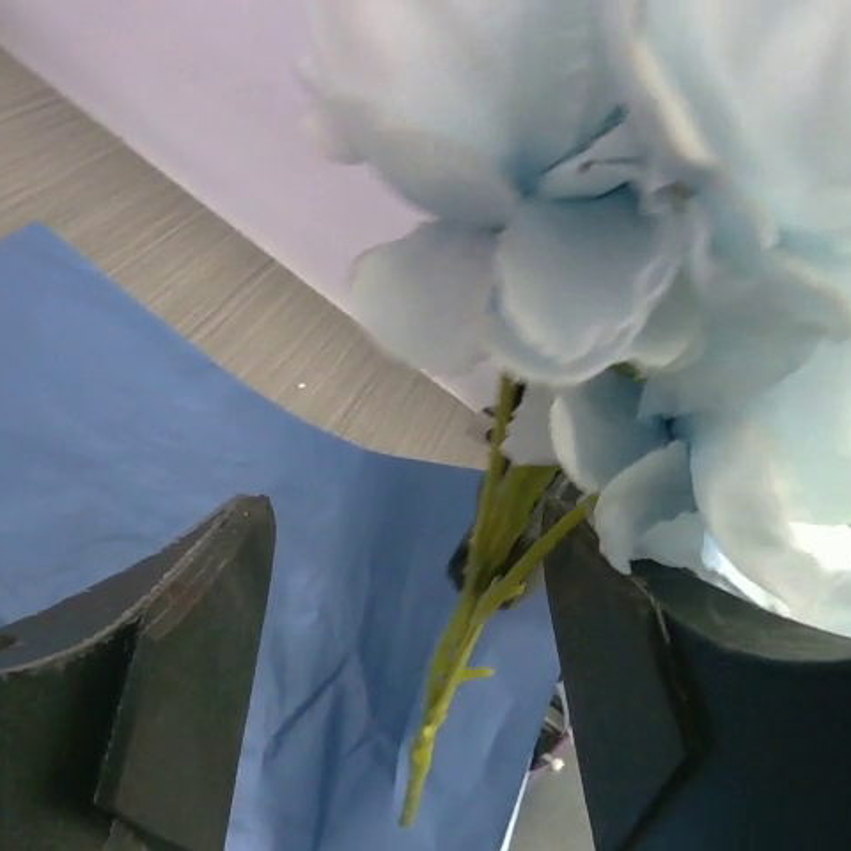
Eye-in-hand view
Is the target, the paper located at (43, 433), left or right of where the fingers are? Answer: left
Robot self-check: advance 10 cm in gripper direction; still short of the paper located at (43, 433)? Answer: Yes.
